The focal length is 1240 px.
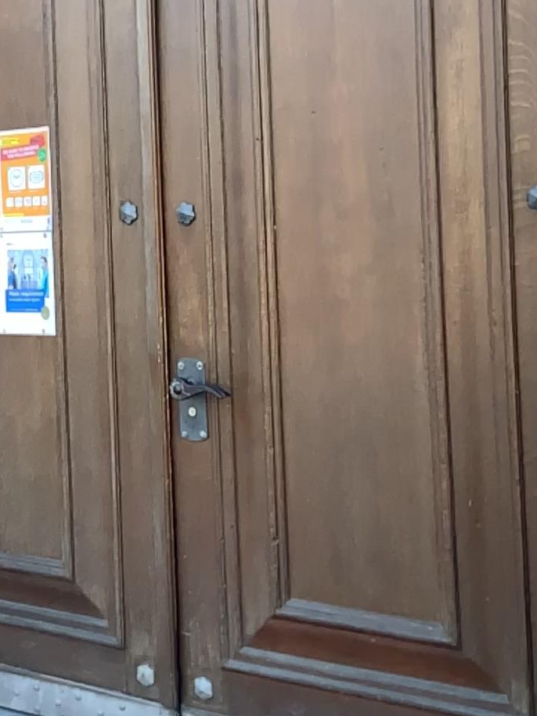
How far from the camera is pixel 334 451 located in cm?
316

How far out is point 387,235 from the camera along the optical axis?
3018mm

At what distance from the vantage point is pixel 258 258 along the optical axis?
319 centimetres

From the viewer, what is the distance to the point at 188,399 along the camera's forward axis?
10.9 ft

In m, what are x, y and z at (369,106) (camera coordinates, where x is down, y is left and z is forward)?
(-0.61, -0.25, 3.00)

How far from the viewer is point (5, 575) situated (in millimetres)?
3716

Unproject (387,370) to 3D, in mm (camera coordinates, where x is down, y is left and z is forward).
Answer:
(26, -285, 3061)

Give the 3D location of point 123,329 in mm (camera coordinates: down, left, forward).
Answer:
(-79, 400, 3435)

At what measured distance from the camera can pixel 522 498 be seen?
9.63 feet

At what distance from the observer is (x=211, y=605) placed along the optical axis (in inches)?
133

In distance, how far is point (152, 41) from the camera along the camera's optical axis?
3272 mm

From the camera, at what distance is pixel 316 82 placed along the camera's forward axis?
3056 mm
